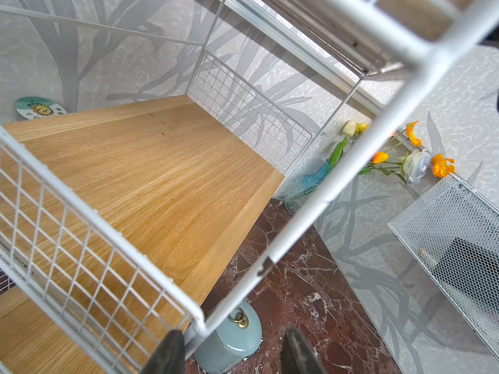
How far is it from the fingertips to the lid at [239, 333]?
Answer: Around 285 mm.
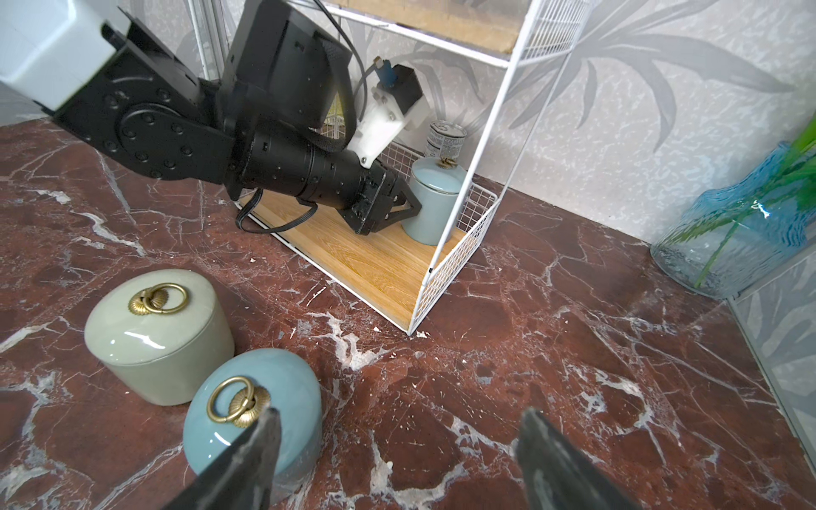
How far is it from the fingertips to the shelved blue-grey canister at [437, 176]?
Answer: Around 299 mm.
